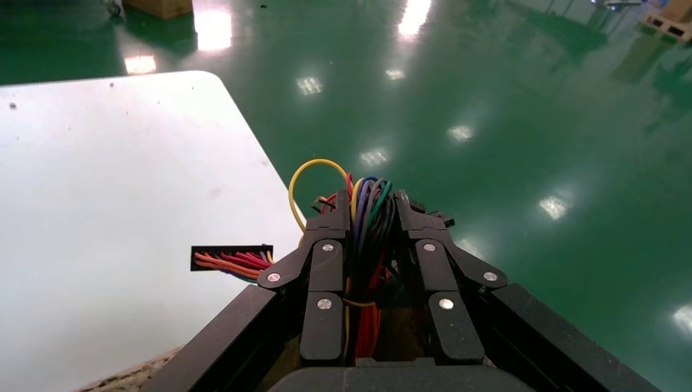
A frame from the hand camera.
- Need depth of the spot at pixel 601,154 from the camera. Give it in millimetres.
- 2277 millimetres.
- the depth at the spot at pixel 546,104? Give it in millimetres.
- 2576 millimetres.
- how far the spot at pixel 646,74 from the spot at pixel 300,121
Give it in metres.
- 3.613 metres.
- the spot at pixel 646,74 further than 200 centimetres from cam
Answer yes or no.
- Yes.
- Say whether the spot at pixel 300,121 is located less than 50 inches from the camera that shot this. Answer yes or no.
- No.
